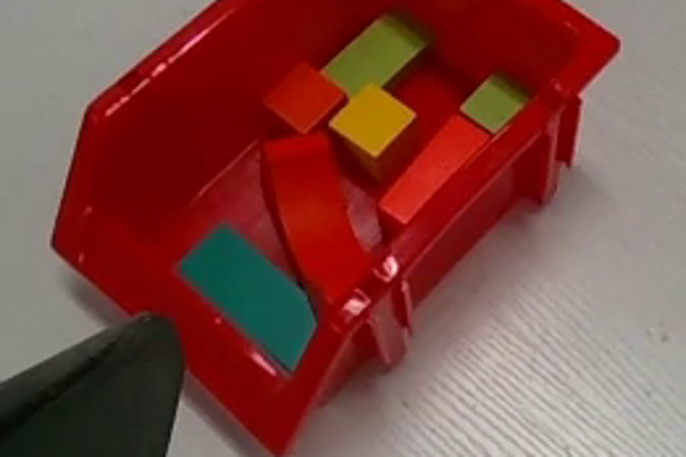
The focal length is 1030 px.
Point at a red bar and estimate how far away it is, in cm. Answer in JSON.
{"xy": [300, 172], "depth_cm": 39.0}
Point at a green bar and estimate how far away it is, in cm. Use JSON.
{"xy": [387, 43], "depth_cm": 42.8}
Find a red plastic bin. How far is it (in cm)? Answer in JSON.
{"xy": [166, 166], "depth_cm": 38.4}
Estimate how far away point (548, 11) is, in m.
0.362
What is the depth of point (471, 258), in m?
0.408
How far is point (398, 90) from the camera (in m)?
0.431
